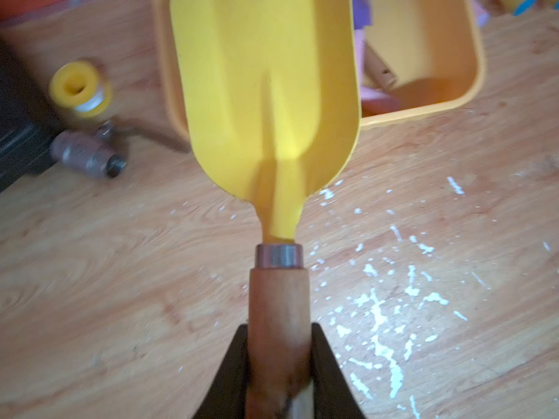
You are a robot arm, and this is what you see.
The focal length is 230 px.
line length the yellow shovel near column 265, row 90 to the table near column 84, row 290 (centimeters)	34
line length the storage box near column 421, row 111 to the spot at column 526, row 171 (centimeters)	21
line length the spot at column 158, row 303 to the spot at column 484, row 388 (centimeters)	42
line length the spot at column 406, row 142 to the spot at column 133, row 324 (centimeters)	42
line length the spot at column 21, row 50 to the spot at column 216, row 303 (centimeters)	42
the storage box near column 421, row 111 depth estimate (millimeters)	253
